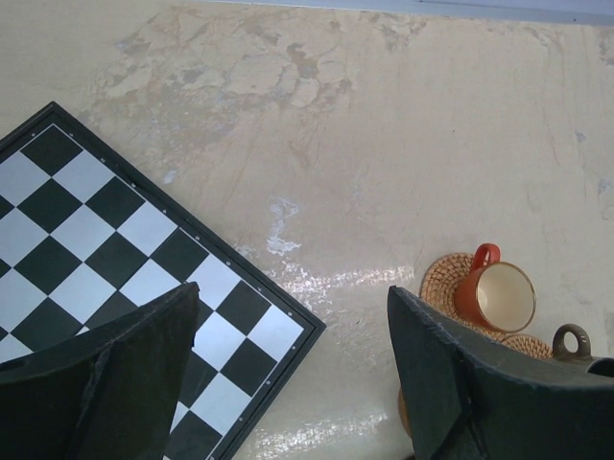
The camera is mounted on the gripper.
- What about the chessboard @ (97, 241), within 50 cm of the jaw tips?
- yes
